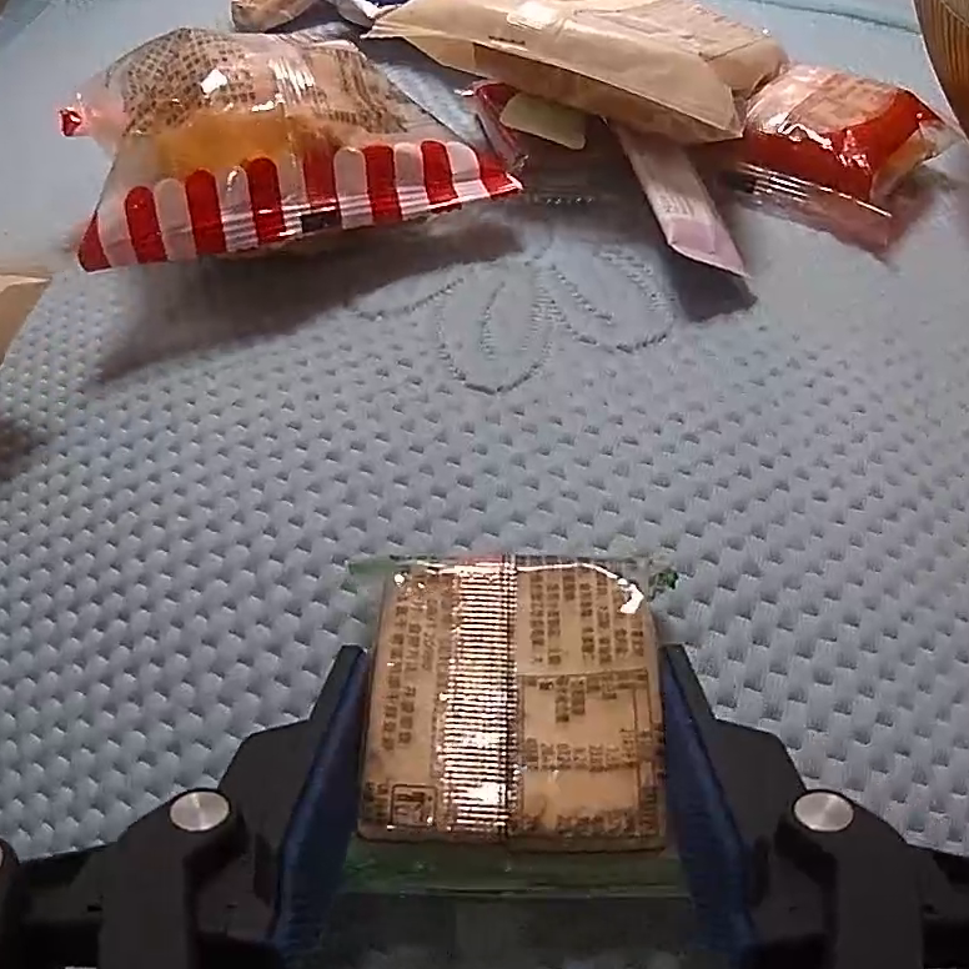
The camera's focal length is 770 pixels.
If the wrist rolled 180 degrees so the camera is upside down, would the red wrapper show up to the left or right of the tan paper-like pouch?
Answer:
Left
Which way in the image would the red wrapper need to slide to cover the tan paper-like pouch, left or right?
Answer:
Left
